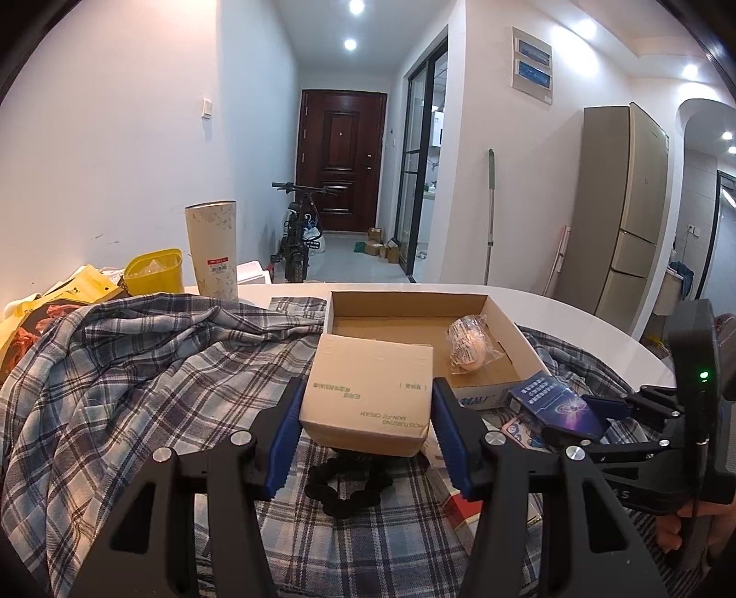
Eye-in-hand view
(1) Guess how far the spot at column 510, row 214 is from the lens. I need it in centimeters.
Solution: 146.4 cm
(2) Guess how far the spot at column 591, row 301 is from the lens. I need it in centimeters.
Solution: 136.8 cm
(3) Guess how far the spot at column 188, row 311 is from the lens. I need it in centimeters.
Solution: 32.1 cm
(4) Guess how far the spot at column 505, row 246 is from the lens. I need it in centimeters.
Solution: 155.6 cm
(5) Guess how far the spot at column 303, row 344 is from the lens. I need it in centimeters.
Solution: 34.4 cm
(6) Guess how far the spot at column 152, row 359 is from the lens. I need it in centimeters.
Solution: 24.4 cm
